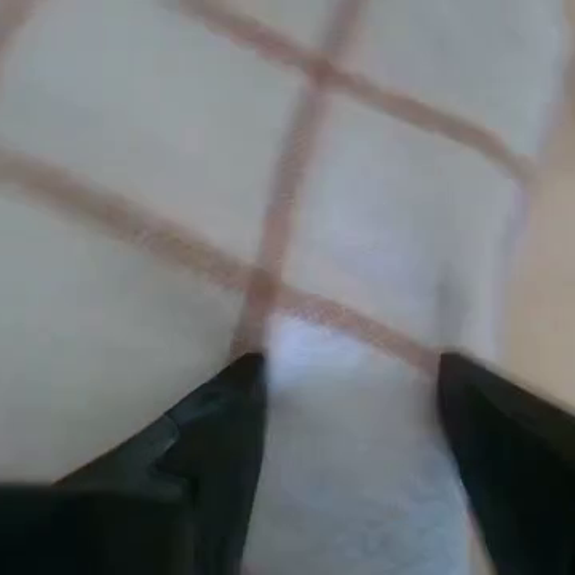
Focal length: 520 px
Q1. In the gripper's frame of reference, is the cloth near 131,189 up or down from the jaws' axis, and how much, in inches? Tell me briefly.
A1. It's 1.4 inches up in the gripper's frame.

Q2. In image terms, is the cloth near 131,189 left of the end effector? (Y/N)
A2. Y.

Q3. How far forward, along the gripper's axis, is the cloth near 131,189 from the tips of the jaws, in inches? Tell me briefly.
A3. About 0.7 inches, forward only.

